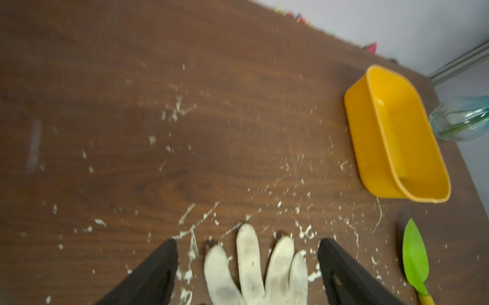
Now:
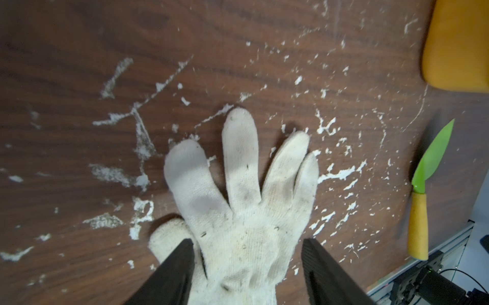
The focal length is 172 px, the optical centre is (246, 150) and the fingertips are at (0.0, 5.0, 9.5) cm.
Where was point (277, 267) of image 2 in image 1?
out of view
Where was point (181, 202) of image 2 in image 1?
[211, 290]
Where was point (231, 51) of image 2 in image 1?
[240, 194]
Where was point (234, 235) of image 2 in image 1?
out of view
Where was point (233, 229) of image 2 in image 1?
out of view
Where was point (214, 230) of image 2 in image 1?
out of view
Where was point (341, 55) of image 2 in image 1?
[303, 186]
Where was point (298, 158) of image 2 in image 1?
[289, 257]
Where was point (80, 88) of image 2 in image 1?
[171, 220]
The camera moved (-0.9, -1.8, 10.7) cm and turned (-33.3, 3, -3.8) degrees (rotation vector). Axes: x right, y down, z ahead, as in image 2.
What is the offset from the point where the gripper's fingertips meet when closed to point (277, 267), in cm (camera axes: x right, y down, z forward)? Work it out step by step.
In image 1: out of view, so can't triangulate
Depth by eye ≈ 16.9 cm
Right of the camera ≈ 3.1 cm
Down from the camera ≈ 10.8 cm
Offset = (right, down, depth) - fingertips = (3.1, 10.8, 16.9) - (0.0, 5.0, 9.5) = (3.1, 5.8, 7.4) cm
Between the fingers? no
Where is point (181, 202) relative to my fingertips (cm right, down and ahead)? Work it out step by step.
In image 1: (211, 290)
Lens distortion: small, but non-square pixels can throw off triangulation
Depth by eye ≈ 11.4 cm
Right of the camera ≈ -4.3 cm
Down from the camera ≈ 3.2 cm
Offset = (right, down, depth) - fingertips = (-4.3, 3.2, 11.4) - (0.0, 5.0, 9.5) = (-4.3, -1.8, 1.9) cm
Between the fingers? no
